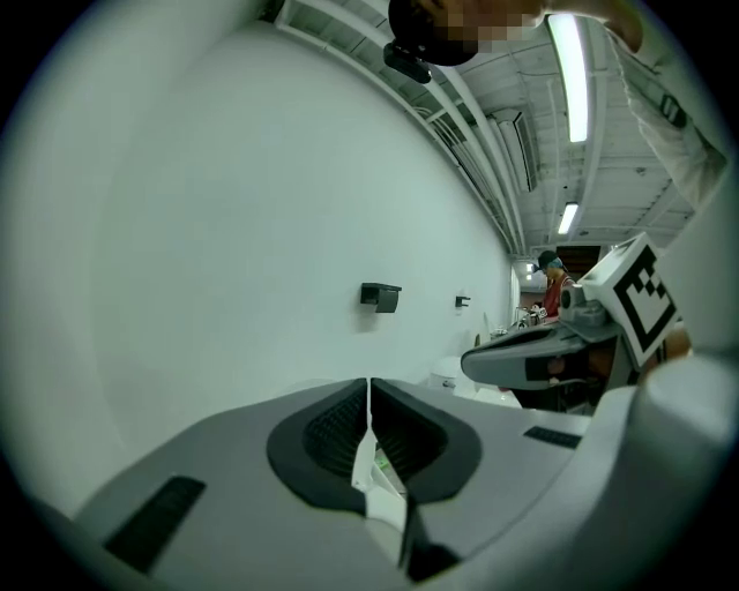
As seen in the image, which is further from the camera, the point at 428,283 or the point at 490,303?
the point at 490,303

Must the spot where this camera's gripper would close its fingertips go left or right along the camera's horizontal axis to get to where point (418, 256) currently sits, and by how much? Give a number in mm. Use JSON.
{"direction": "right", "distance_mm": 326}

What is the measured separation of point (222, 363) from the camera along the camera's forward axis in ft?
1.485

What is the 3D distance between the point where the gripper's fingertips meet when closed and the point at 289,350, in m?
0.598

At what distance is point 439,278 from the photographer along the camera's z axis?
4.236 feet

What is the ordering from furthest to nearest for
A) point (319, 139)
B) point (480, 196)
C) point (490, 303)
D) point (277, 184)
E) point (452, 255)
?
point (490, 303) > point (480, 196) > point (452, 255) > point (319, 139) > point (277, 184)

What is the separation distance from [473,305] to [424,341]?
115.7cm

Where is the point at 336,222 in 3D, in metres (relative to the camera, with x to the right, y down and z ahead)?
(-0.131, -0.308, 0.703)

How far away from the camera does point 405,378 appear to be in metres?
1.076

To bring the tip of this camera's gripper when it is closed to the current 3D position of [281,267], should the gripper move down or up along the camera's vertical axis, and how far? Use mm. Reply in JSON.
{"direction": "up", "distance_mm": 149}

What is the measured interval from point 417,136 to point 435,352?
1785 millimetres

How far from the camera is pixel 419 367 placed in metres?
1.172

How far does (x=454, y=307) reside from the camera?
150.4cm

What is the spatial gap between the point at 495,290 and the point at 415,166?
9.046 feet

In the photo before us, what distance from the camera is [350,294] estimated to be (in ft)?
2.527

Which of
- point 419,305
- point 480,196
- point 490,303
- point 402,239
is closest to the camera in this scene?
point 402,239

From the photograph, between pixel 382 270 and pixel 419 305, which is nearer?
pixel 382 270

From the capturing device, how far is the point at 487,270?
2.316 metres

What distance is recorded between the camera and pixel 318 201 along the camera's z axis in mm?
642

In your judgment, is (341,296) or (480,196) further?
(480,196)

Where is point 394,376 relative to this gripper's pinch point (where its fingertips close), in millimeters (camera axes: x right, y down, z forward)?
(158, 454, 889)

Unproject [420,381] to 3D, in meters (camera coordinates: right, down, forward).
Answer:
(0.406, 0.662, 1.204)

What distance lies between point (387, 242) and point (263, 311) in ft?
2.207

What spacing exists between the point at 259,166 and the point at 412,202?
90.1 centimetres

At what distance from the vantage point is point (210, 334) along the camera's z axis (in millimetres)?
432

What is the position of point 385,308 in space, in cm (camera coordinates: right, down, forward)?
(8.1, 6.6, 78.4)

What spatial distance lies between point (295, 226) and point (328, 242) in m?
0.148
